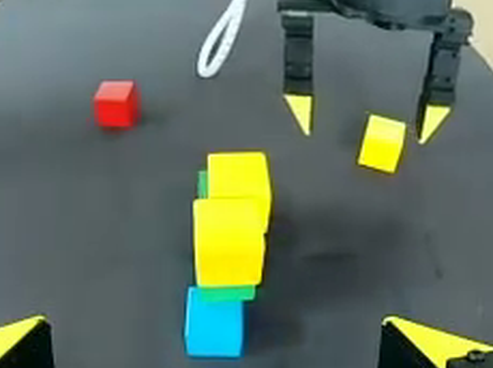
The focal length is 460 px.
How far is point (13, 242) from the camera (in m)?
0.297
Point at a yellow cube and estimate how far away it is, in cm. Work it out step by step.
Location: (241, 176)
Opposite edges: (208, 191), (271, 191)
Span in pixels = 271 - 208 = 63 px
Physical span: about 3.0 cm
Distance = focal length * physical span / span in pixels = 460 * 3.0 / 63 = 21.9 cm
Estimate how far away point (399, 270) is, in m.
0.282
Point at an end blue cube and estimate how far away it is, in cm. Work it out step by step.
Location: (211, 322)
Opposite edges: (185, 322), (243, 322)
Span in pixels = 243 - 185 = 58 px
Physical span: about 3.0 cm
Distance = focal length * physical span / span in pixels = 460 * 3.0 / 58 = 23.8 cm
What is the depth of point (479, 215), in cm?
31.4
